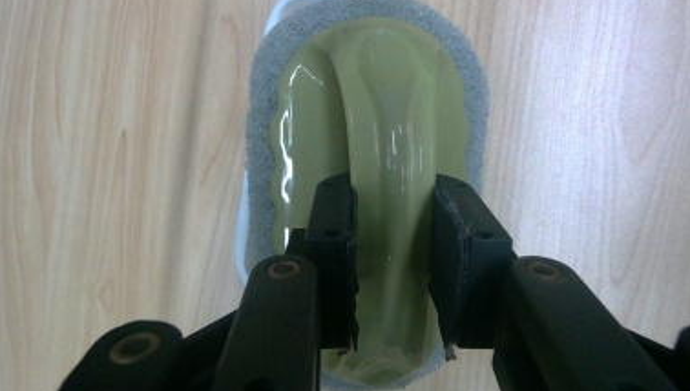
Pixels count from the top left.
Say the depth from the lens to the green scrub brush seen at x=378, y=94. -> The distance from the camera to the green scrub brush seen at x=378, y=94 comes out to 97 millimetres.
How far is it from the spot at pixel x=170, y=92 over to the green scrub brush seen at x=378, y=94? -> From the spot at pixel x=170, y=92 to the green scrub brush seen at x=378, y=94 it is 182 millimetres.
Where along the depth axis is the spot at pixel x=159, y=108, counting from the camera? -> The camera sees the spot at pixel x=159, y=108 at a depth of 238 millimetres.
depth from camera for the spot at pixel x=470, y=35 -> The range from the camera to the spot at pixel x=470, y=35 is 202 millimetres.
